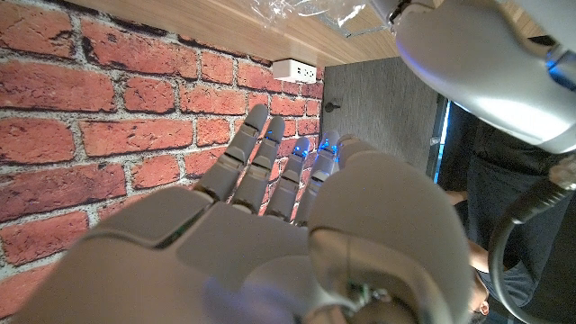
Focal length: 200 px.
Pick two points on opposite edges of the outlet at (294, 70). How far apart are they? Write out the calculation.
Physical size ≈ 14.3 cm
Opposite edges: (272, 69), (316, 72)
Apparent size = sqrt((316 - 272)^2 + (72 - 69)^2) = 44 px
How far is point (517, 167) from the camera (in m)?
0.73
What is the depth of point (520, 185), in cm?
72.7
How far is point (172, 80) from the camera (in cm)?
41.2
